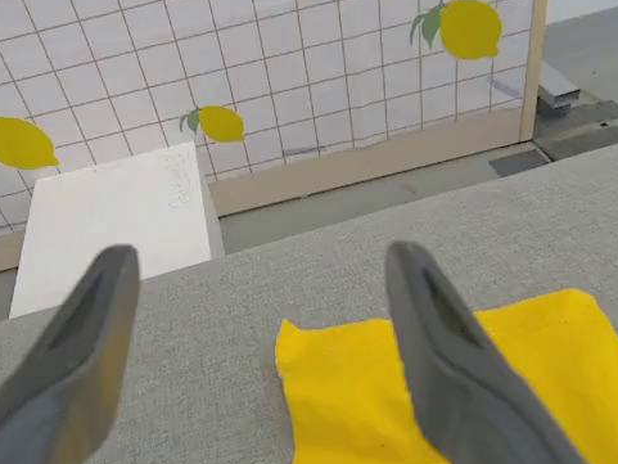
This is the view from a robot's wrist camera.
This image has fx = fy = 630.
**If I'm looking through this camera, how far away is the spot at pixel column 583, row 368?**
Roughly 25.4 cm.

**What is the depth value of the spot at pixel column 261, row 332?**
Its depth is about 30.1 cm.

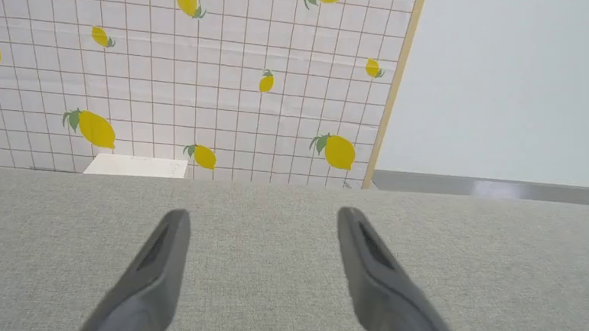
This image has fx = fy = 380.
**If I'm looking through this camera, how far away is the spot at pixel column 453, row 160?**
Roughly 124.0 cm.

**What is the depth value of the spot at pixel column 334, row 140?**
Its depth is about 95.1 cm.

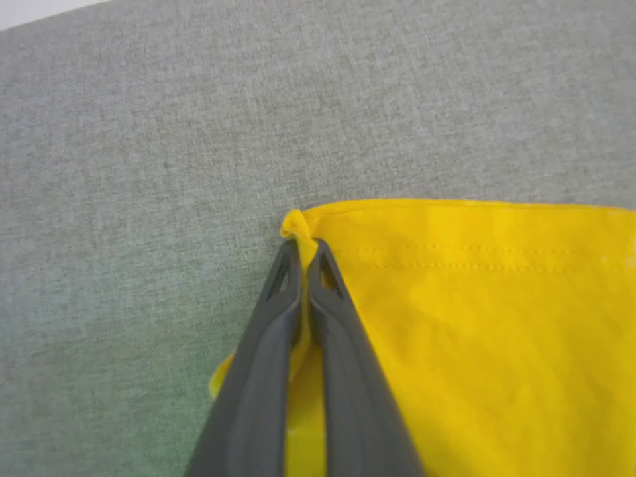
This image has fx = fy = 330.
**If I'm looking through this camera, how far away is the spot at pixel column 97, row 363?**
Roughly 9.0 cm.

**What is the depth value of the spot at pixel column 44, row 356?**
Its depth is about 9.0 cm.

